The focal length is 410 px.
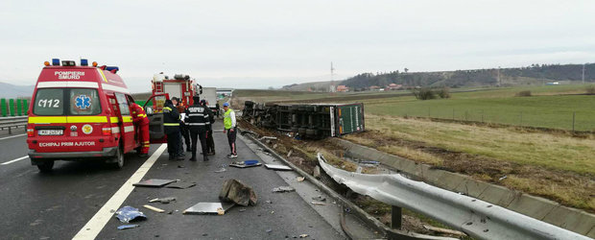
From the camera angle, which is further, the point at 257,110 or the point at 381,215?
the point at 257,110

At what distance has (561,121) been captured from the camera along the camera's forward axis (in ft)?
79.6

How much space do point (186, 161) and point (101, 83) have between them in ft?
9.49

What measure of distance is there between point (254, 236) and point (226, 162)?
5808mm

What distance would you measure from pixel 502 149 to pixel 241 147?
9359 mm

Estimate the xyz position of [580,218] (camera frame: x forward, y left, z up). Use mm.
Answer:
(7102, -4933, -1717)

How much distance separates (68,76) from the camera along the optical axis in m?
8.59

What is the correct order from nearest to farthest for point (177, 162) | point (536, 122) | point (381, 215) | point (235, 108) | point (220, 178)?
point (381, 215), point (220, 178), point (177, 162), point (536, 122), point (235, 108)

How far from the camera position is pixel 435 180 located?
11484 millimetres

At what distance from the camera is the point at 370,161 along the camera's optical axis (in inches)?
579

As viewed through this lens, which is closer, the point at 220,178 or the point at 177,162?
the point at 220,178

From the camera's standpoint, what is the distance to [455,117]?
1204 inches

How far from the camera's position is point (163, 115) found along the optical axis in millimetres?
10859

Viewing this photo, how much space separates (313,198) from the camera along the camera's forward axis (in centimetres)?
663

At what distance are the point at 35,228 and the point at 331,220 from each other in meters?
3.69

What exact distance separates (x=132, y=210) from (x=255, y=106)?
2093cm

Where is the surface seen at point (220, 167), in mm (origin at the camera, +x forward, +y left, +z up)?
(9633, 1829, -1125)

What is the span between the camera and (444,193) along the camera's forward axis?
151 inches

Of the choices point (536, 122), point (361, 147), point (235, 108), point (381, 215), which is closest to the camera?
point (381, 215)

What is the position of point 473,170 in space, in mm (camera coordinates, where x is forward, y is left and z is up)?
(11117, -4811, -1377)

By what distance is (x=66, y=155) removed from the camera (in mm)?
8258

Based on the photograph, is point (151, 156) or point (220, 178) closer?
point (220, 178)

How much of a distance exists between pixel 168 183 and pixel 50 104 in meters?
3.15
